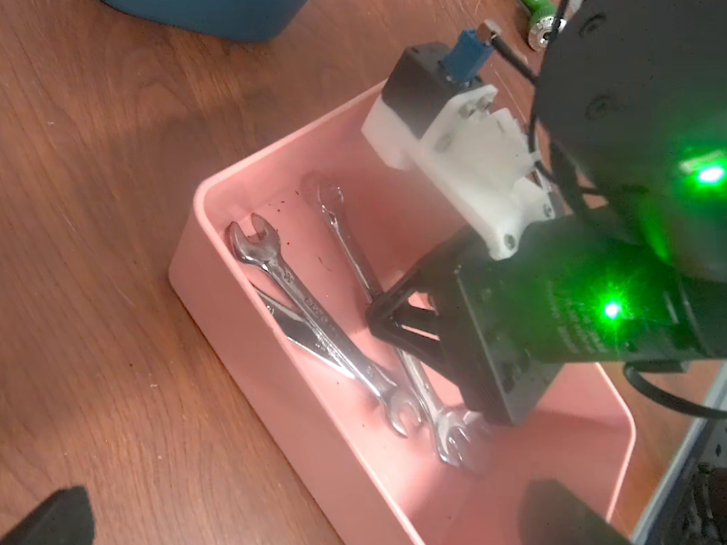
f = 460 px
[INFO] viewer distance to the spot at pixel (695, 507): 0.452 meters
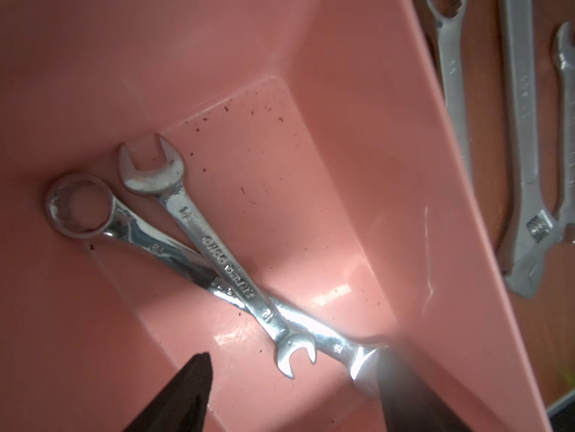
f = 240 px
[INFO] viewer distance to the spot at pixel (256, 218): 0.147 meters
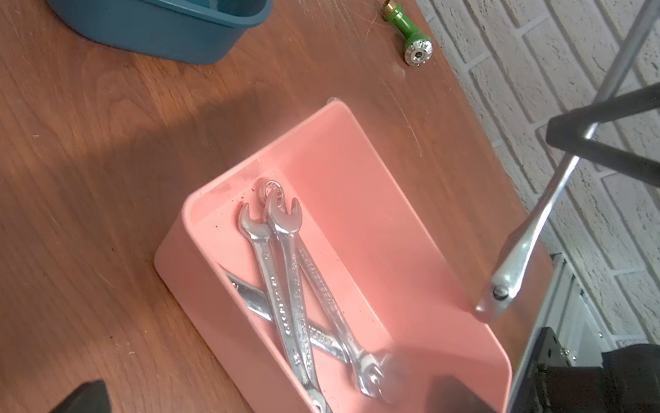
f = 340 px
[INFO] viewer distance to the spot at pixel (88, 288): 0.174 meters
